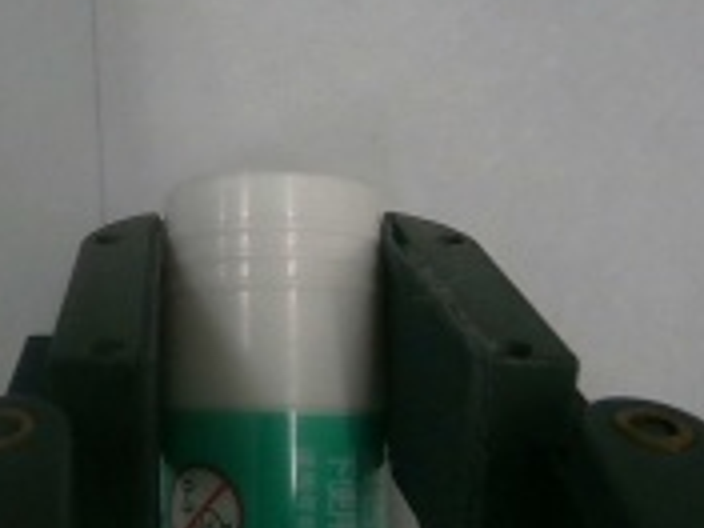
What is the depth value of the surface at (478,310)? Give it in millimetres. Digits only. 78
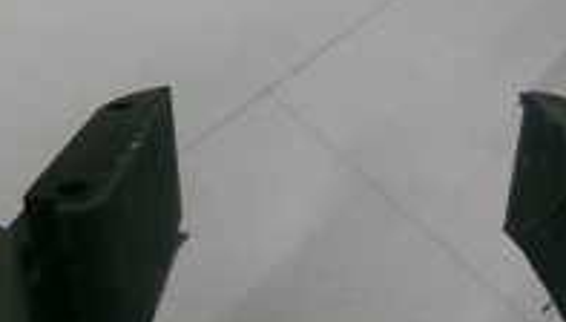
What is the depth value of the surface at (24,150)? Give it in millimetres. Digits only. 160
